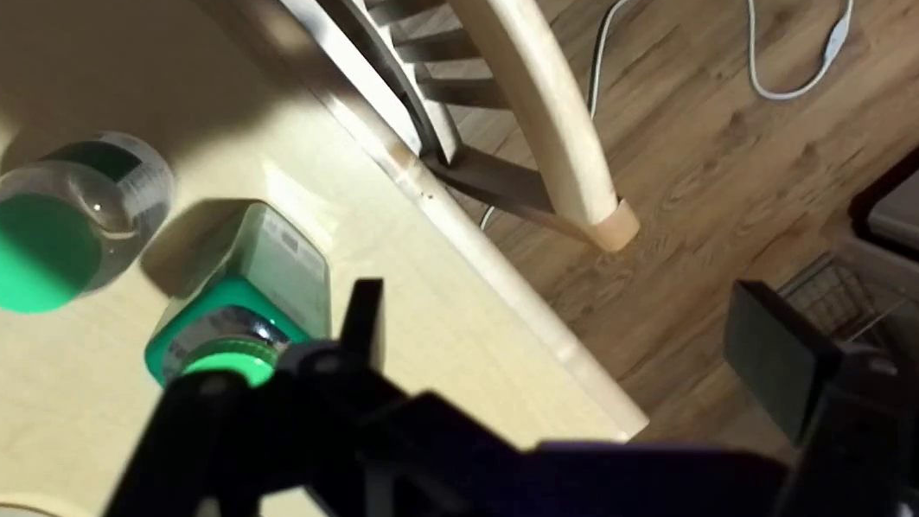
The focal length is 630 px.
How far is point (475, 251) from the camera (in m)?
0.54
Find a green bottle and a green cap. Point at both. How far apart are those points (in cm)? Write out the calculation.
Green bottle: pixel (255, 307), depth: about 34.7 cm
Green cap: pixel (28, 246), depth: about 31.3 cm
Offset in the image plane: about 10.7 cm
Depth offset = 34.7 - 31.3 = 3.4 cm
Distance = sqrt(offset in the image plane^2 + depth offset^2) = sqrt(10.7^2 + 3.4^2) = 11.2 cm
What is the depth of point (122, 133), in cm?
45.5
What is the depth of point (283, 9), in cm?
45.8
